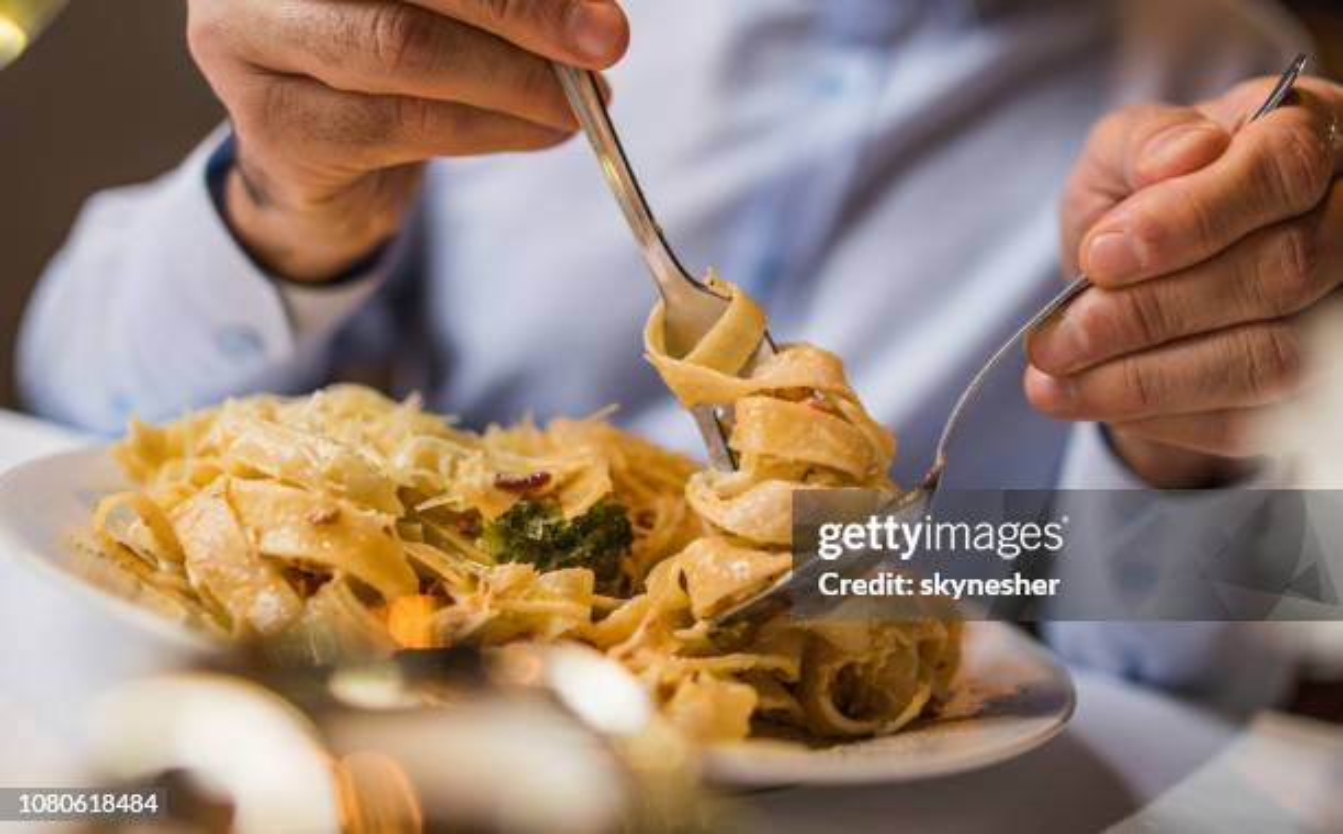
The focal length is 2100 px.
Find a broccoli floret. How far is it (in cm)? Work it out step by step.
Location: (562, 538)
Endpoints: (481, 534), (633, 541)
Span in pixels = √((633 − 481)² + (541 − 534)²) = 152 px
True span ≈ 3.7 cm
Depth = focal length × true span / span in pixels = 2100 × 3.7 / 152 = 51.1 cm
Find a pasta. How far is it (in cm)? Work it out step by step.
Location: (534, 541)
Endpoints: (99, 508), (955, 626)
Span in pixels = √((955 − 99)² + (626 − 508)²) = 864 px
True span ≈ 20.1 cm
Depth = focal length × true span / span in pixels = 2100 × 20.1 / 864 = 48.9 cm
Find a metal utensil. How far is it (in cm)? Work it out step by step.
Location: (944, 442)
Endpoints: (734, 622), (1304, 55)
Span in pixels = √((1304 − 734)² + (622 − 55)²) = 804 px
True span ≈ 17.8 cm
Depth = focal length × true span / span in pixels = 2100 × 17.8 / 804 = 46.5 cm
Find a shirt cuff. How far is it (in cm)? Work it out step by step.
Location: (297, 295)
Endpoints: (205, 170), (352, 312)
Span in pixels = √((352 − 205)² + (312 − 170)²) = 204 px
True span ≈ 7.1 cm
Depth = focal length × true span / span in pixels = 2100 × 7.1 / 204 = 73.1 cm
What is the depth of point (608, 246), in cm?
85.3
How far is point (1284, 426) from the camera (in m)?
0.52
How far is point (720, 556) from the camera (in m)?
0.47
